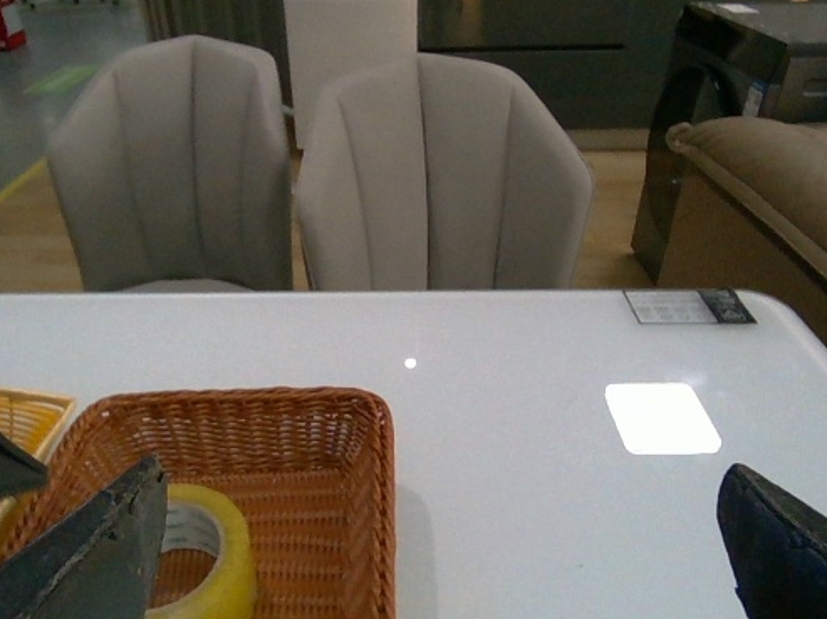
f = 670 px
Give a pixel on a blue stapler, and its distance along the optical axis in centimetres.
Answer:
I can't answer that: there isn't a blue stapler in the photo.
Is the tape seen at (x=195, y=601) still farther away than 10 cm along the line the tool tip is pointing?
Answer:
Yes
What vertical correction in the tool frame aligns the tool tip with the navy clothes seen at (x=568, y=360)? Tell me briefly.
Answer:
I'd need a view that shows the navy clothes, and this one doesn't.
